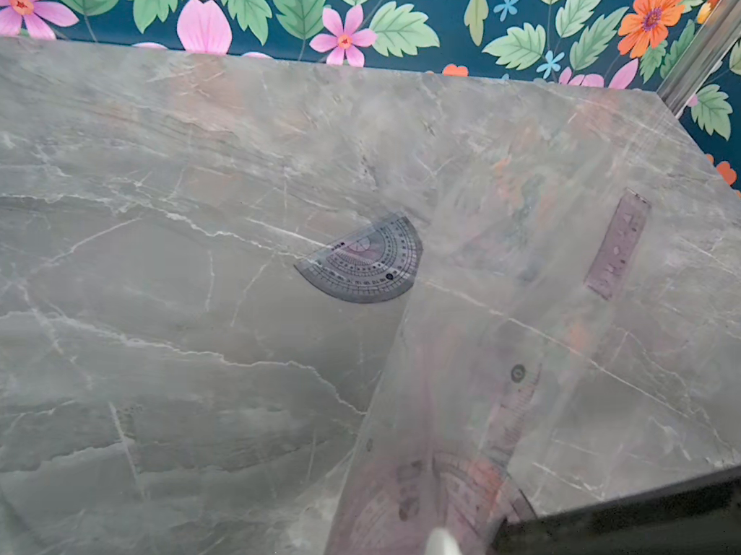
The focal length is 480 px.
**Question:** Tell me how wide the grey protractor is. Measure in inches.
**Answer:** 2.1

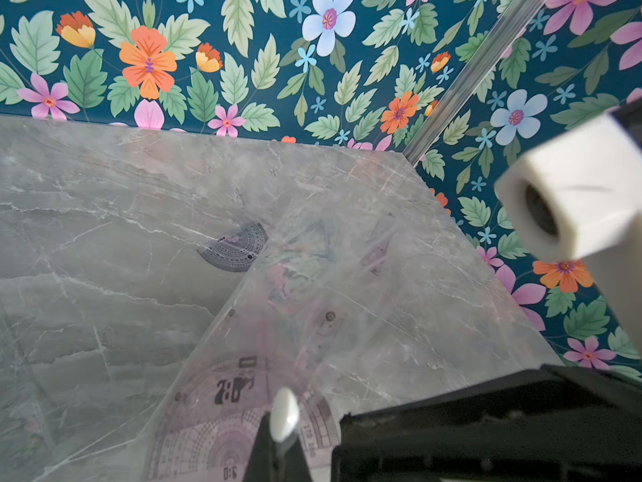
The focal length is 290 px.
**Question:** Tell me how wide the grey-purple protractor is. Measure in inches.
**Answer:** 2.1

